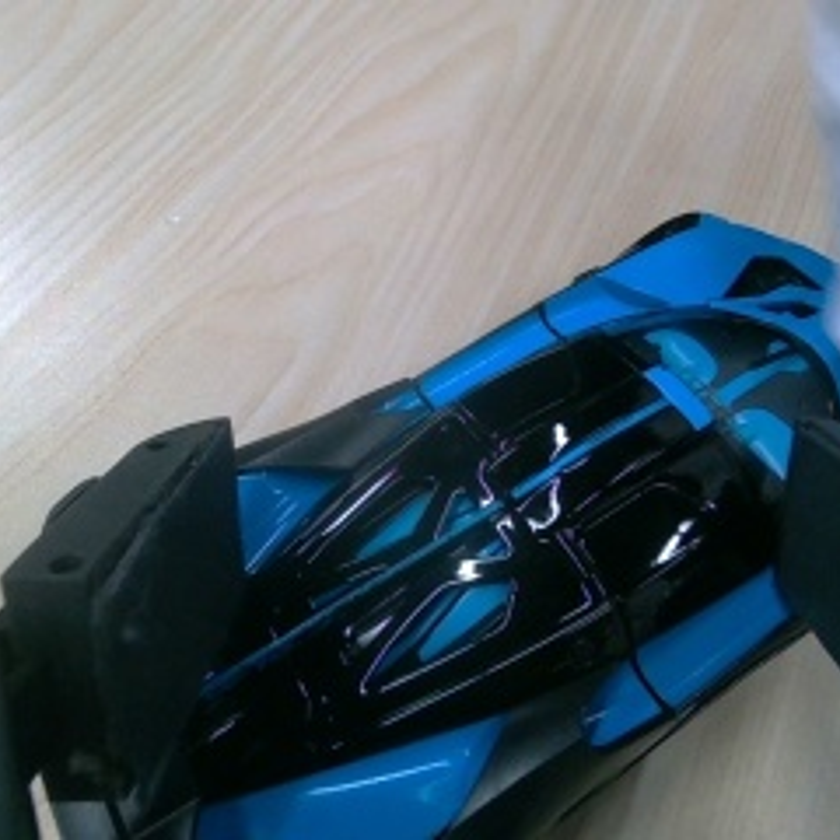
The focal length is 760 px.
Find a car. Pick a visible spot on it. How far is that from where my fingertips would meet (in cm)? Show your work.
Where the fingertips would meet: pixel (503, 470), depth ≈ 11.4 cm
Car: pixel (512, 603), depth ≈ 9.4 cm
Forward = object depth − fingertip depth = 9.4 − 11.4 = -2.0 cm
Right of the fingertips ≈ 0.0 cm
Down from the fingertips ≈ 1.5 cm
Distance = √(forward² + right² + down²) = √((-2.0)² + 0.0² + 1.5²) = 2.5 cm
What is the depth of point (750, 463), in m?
0.10
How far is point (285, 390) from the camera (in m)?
0.15
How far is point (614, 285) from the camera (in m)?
0.13
